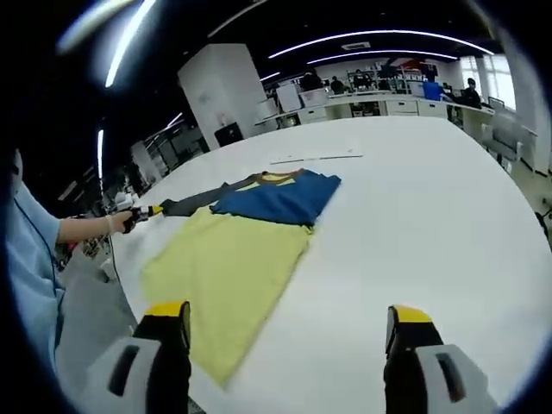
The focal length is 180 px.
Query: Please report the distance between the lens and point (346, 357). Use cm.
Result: Approx. 12.2 cm
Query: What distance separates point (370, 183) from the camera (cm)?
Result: Approx. 31.7 cm
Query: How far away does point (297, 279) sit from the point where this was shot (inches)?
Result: Approx. 8.3 in
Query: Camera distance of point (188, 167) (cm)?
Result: Approx. 123.8 cm
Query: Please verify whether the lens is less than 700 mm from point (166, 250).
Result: Yes
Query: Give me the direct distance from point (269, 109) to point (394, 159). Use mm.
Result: Approx. 2329 mm
